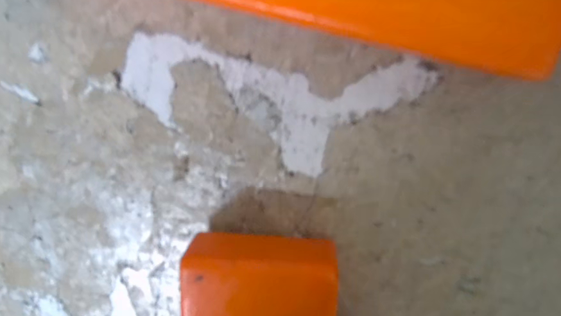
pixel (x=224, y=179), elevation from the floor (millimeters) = 0
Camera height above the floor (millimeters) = 85
